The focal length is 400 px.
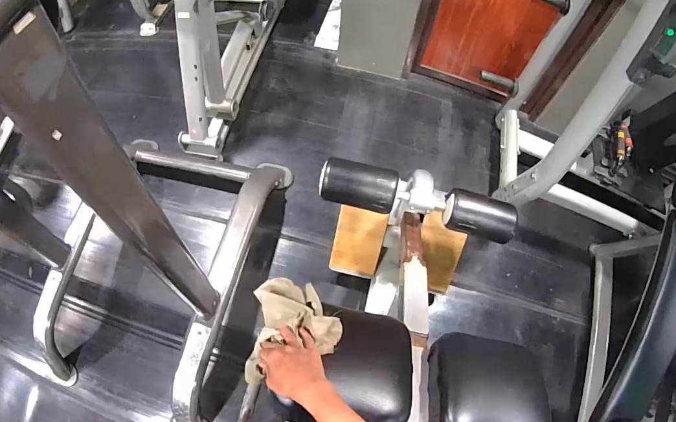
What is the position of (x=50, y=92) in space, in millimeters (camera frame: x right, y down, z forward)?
(-291, -139, 323)

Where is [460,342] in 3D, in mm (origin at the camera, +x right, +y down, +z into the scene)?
(242, 247, 715)

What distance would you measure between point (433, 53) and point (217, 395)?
170.0cm

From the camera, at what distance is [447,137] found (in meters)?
1.683

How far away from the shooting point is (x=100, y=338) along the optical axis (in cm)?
133.5

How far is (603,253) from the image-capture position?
4.933 feet

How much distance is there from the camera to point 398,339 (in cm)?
70.1

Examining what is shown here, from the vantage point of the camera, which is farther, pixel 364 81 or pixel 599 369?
pixel 364 81

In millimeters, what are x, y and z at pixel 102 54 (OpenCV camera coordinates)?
(-1331, -986, 1920)

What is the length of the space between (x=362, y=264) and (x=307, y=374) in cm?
84.2

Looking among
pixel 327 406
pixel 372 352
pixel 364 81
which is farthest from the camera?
pixel 364 81

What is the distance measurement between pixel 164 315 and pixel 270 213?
0.570 metres

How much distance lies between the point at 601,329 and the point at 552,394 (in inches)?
13.84

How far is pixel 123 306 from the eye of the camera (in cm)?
138.8

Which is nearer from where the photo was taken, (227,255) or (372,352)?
(372,352)

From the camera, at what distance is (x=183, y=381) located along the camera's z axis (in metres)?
1.060

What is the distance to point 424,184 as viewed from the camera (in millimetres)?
1105

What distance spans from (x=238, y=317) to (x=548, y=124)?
1612mm

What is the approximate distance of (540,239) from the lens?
152.1cm

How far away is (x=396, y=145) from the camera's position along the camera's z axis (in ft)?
5.399

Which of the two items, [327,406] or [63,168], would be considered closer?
[63,168]

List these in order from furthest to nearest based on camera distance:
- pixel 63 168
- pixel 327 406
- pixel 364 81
pixel 364 81
pixel 327 406
pixel 63 168

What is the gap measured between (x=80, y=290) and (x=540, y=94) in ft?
7.412
